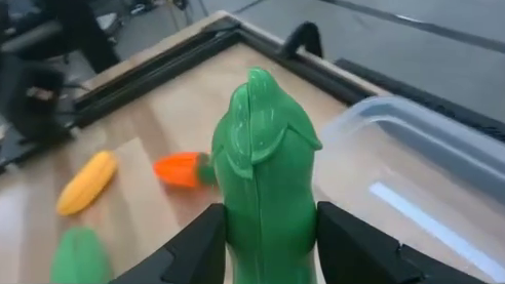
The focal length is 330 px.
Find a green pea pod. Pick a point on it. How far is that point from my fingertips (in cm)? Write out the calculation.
Where the fingertips would meet: at (272, 214), depth ≈ 10.9 cm
Green pea pod: at (266, 144), depth ≈ 9.1 cm
Ahead = object depth - fingertip depth = 9.1 - 10.9 = -1.8 cm
Right of the fingertips ≈ -0.3 cm
Down from the fingertips ≈ -2.2 cm
Distance = √(ahead² + right² + down²) = √((-1.8)² + (-0.3)² + (-2.2)²) = 2.9 cm
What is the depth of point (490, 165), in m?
0.216
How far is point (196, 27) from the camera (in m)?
0.666
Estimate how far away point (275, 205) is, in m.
0.094
